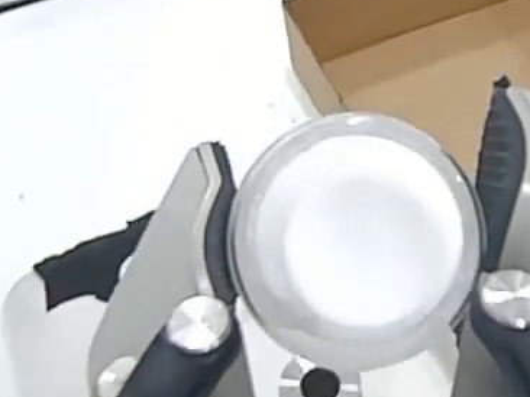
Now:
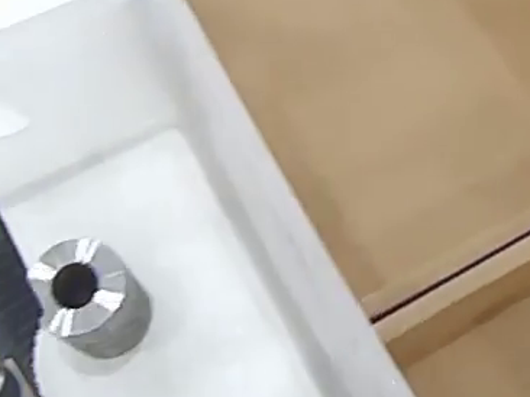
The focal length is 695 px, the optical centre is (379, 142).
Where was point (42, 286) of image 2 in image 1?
[292, 388]
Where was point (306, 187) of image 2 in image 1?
hidden
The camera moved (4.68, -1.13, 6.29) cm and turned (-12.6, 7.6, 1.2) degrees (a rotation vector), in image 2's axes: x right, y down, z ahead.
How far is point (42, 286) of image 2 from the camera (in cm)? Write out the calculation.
Match in image 1: (292, 388)
Lens distortion: small
Without the rotation = (292, 388) rotated by (12.6, -7.6, -1.2) degrees = (206, 232)
Shift in x = 206 - 42 = 164 px
Pixels from centre = 206 - 379 = -173 px
Depth = (focal length * move right - pixels from centre * move ahead) / shift = (695 * 4.68 - (-173) * 6.29) / 164 = (3252.6 - (-1088.17)) / 164 = 4340.77 / 164 = 26.5 cm
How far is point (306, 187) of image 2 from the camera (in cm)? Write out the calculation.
Match in image 1: hidden, so can't triangulate
Depth by eye ≈ 33.2 cm
